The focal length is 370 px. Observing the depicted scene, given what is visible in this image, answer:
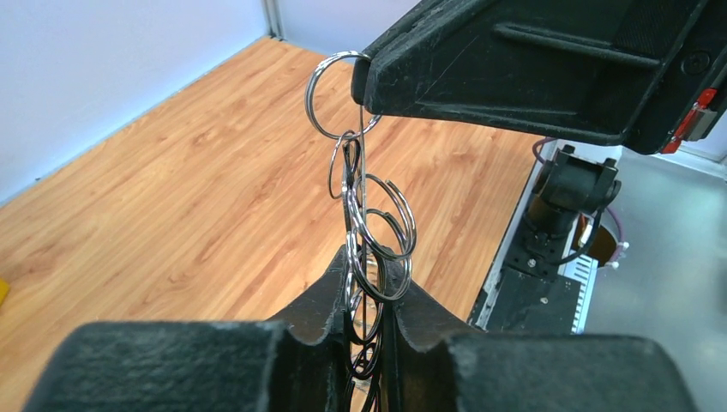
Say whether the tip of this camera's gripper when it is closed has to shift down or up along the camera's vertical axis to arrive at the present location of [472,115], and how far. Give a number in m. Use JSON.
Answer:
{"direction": "up", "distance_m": 0.043}

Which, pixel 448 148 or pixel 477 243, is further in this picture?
pixel 448 148

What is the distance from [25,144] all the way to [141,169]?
175 millimetres

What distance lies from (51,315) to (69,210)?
184 millimetres

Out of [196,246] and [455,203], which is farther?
[455,203]

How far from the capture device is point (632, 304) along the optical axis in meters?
0.48

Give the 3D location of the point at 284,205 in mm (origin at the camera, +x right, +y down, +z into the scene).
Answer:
(-136, -6, 585)

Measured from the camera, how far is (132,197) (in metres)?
0.59

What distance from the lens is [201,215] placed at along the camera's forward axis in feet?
1.88

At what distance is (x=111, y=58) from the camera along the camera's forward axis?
657mm

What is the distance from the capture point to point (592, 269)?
1.686 feet

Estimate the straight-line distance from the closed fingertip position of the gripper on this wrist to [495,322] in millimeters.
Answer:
377

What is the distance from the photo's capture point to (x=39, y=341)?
45.0 cm

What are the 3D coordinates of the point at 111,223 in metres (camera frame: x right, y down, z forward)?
(-0.395, 0.021, 0.561)

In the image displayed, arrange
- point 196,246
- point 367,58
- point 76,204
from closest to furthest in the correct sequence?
point 367,58 → point 196,246 → point 76,204

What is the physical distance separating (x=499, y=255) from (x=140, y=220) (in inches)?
21.38

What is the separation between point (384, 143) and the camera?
2.226 feet

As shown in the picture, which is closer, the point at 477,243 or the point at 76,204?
the point at 477,243

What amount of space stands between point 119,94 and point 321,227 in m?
0.49

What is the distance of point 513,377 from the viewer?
3.1 cm

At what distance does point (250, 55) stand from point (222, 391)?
95.5cm

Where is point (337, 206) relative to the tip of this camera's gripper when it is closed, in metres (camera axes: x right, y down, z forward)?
(-0.050, -0.022, 0.437)

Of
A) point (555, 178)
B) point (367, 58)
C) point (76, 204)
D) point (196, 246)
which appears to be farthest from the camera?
point (76, 204)

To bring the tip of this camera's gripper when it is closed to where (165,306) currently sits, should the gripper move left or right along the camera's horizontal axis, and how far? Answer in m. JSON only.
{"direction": "left", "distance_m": 0.264}

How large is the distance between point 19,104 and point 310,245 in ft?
1.67

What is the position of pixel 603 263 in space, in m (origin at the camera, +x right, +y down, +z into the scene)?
(0.331, 0.077, 0.521)

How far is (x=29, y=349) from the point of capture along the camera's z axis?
0.44 meters
